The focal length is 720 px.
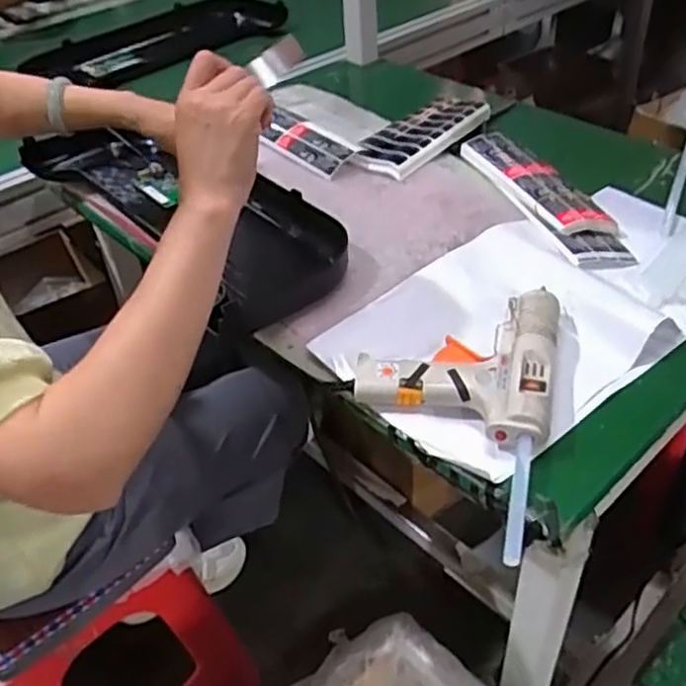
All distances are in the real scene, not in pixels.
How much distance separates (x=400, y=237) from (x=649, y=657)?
2.041 feet

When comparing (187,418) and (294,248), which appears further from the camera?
(187,418)

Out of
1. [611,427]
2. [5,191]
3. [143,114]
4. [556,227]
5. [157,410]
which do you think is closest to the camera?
[157,410]

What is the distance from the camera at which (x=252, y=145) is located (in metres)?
0.55

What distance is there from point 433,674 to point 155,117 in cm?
70.7

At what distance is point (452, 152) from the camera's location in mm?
939

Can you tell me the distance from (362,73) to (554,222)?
0.58m

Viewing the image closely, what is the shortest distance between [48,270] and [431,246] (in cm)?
138.0

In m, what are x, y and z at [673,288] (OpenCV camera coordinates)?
(0.317, -0.053, 0.693)

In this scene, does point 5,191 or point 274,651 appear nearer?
point 5,191

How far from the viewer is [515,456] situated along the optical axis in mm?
563

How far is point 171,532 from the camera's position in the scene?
2.985 ft

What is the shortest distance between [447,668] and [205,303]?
48.3 cm

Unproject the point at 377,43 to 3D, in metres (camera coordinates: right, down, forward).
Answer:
(0.059, -0.520, 1.258)

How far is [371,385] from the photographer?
61.0 centimetres

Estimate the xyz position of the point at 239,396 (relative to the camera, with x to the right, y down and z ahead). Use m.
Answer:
(-0.135, 0.070, 0.945)

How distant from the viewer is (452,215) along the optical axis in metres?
0.80

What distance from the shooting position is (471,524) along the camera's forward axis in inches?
57.75

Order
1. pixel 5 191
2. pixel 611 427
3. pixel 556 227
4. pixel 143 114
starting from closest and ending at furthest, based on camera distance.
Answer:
1. pixel 611 427
2. pixel 556 227
3. pixel 143 114
4. pixel 5 191

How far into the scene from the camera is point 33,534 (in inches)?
29.05

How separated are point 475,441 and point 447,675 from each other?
0.32 m

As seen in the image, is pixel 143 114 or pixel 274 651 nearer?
pixel 143 114

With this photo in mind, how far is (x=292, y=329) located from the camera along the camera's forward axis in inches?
27.38
